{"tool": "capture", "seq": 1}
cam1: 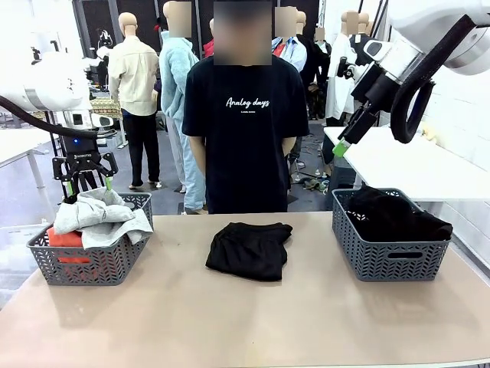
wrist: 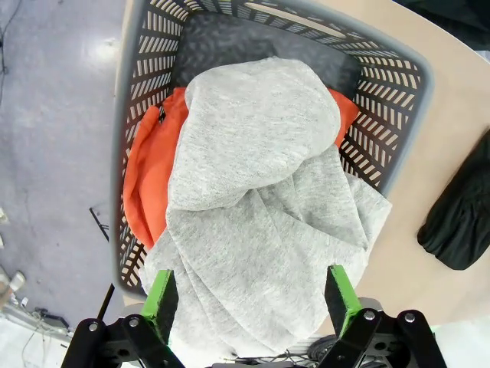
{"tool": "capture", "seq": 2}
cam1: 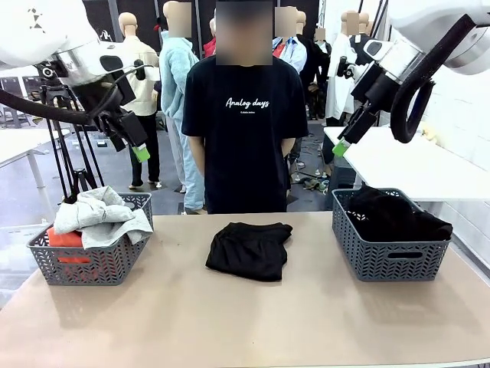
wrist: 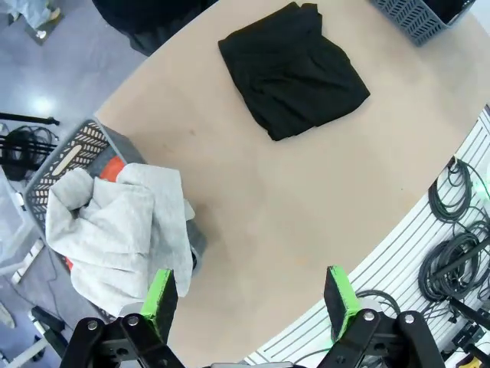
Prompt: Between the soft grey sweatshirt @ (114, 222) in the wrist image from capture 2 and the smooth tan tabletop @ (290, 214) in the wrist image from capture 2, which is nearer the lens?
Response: soft grey sweatshirt

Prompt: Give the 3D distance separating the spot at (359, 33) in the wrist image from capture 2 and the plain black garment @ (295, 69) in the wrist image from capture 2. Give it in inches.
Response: 7.7

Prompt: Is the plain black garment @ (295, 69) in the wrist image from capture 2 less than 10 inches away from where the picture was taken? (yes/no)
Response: No.

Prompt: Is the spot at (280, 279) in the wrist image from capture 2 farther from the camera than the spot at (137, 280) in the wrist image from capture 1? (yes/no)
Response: Yes.

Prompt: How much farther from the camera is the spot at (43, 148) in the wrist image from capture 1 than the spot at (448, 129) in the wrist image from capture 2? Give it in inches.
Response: 29.2

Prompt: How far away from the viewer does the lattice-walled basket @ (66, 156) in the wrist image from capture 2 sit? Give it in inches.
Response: 16.6

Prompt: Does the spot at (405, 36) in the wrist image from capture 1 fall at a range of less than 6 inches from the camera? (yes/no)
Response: No.

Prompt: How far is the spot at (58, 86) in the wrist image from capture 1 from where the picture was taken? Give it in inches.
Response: 42.3

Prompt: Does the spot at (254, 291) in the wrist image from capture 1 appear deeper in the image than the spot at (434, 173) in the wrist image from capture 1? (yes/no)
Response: No.

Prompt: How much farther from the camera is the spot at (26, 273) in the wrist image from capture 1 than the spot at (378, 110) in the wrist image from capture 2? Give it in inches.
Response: 48.6

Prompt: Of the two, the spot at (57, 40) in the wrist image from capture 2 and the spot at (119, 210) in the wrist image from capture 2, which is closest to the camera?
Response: spot at (119, 210) in the wrist image from capture 2

